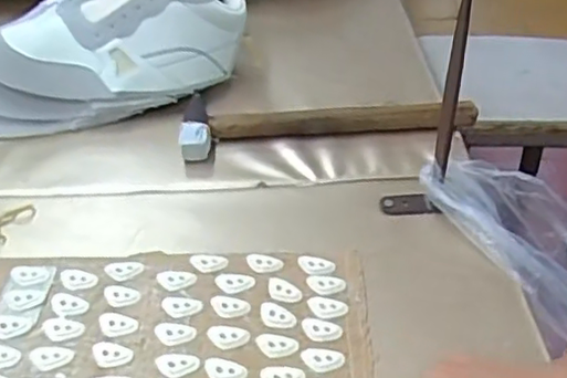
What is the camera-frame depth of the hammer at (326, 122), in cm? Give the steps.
Opposite edges: (180, 127), (468, 125)
True size parallel to the image plane ≈ 25.6 cm
Size in the image = √((468 - 180)² + (127 - 125)²) = 288 px
Focal length ≈ 720 px
Depth = focal length × true size / size in the image = 720 × 25.6 / 288 = 64.0 cm
